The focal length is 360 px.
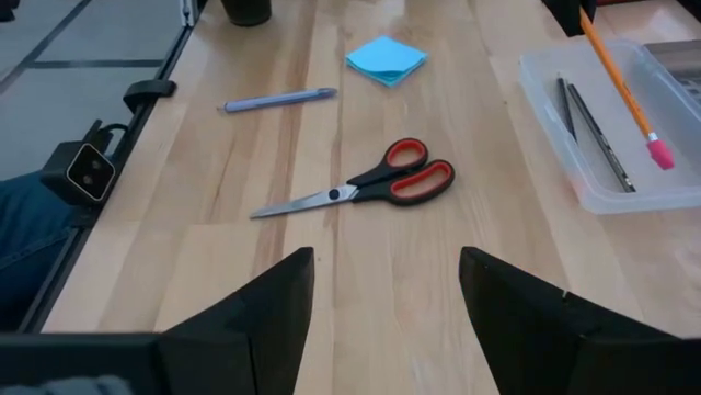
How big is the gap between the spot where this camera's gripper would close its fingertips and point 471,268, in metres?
0.025

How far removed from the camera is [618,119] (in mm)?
379

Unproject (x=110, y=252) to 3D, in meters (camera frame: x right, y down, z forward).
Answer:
(-0.216, 0.047, 0.314)

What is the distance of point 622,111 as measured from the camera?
1.263 ft

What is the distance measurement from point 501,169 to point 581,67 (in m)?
0.193

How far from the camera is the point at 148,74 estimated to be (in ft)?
5.854

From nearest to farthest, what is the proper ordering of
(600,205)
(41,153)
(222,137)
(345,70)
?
(600,205)
(222,137)
(345,70)
(41,153)

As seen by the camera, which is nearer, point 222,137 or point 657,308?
point 657,308

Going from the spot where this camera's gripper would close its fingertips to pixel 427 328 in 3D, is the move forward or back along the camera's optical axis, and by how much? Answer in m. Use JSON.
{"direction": "forward", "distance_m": 0.157}

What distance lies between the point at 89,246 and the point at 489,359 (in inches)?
14.05

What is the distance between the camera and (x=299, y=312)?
86mm

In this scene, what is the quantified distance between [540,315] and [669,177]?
1.229 ft

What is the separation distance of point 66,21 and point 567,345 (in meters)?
2.958

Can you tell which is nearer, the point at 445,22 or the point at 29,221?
the point at 445,22

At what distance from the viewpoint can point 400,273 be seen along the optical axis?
0.293 m

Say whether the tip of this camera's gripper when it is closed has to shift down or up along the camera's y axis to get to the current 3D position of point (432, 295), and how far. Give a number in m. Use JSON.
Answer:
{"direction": "down", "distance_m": 0.057}

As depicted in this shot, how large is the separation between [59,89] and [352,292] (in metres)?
2.152

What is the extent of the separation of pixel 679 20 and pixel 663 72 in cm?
20.9

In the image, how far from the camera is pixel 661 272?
0.930ft

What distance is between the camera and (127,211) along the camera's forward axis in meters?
0.339

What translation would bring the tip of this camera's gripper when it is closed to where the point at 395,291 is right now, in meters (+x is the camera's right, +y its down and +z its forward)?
(0.025, 0.055, 0.175)

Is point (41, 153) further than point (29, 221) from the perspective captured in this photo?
Yes

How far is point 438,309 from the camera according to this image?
0.274 meters

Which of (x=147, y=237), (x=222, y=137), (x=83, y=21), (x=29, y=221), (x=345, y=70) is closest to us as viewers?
(x=147, y=237)

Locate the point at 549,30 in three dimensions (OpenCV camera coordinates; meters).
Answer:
(0.273, -0.234, 0.487)

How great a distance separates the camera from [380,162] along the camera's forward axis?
350 mm

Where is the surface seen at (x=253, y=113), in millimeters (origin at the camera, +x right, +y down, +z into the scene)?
(-115, -100, 413)
